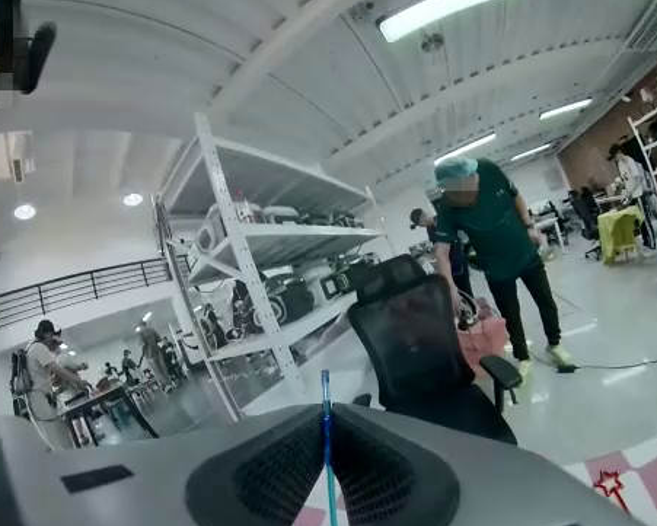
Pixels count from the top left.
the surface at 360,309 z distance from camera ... 1.1 meters.
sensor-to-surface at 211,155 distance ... 0.8 meters.
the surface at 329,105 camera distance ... 2.2 meters.
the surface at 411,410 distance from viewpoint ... 0.8 meters.
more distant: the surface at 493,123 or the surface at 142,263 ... The surface at 142,263.
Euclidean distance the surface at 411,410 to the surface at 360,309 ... 0.6 meters.
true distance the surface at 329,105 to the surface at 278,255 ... 1.9 meters.
